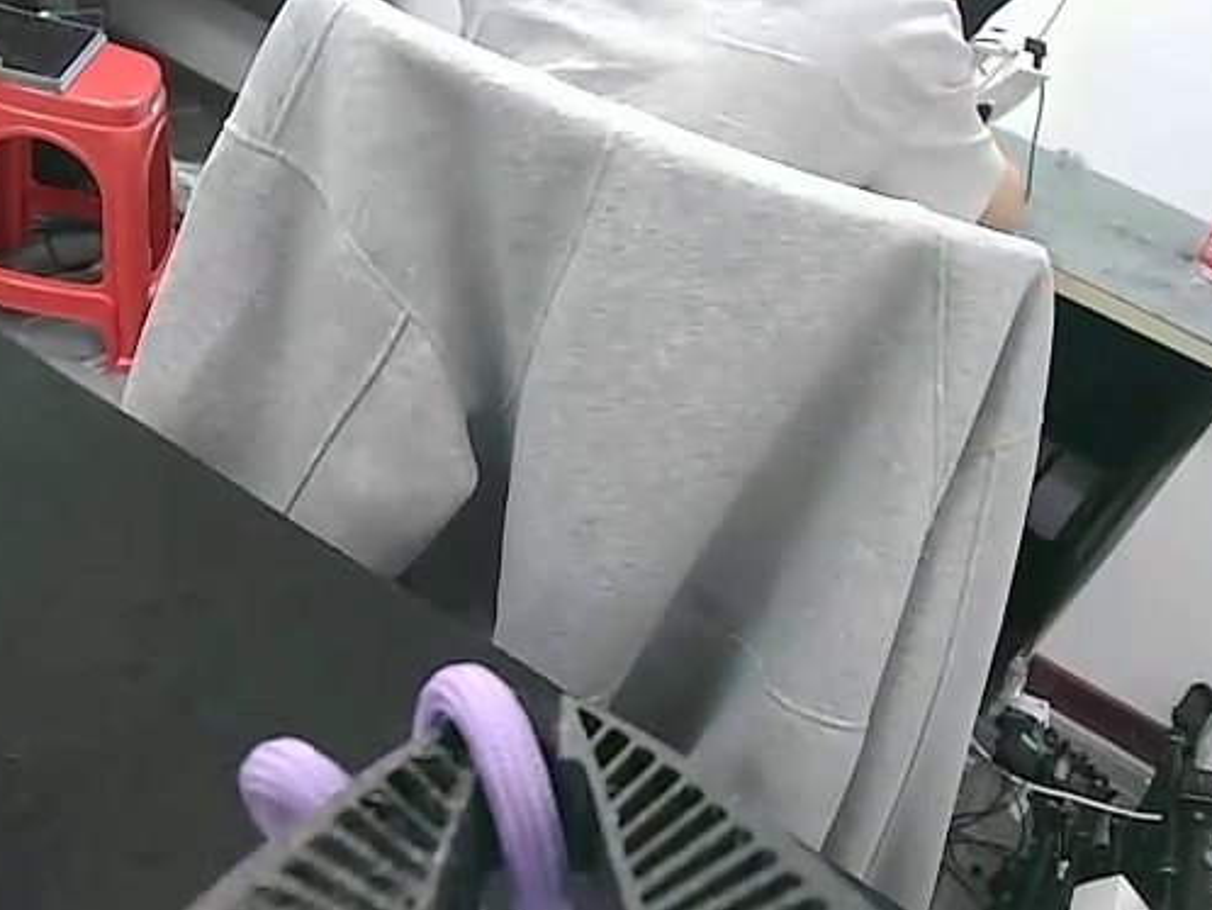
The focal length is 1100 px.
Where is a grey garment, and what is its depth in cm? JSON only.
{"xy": [758, 375], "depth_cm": 64.4}
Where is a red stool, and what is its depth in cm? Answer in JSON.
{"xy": [103, 120], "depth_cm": 154.3}
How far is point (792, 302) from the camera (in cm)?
61.6
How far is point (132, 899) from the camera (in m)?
0.425
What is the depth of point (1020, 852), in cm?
159.5
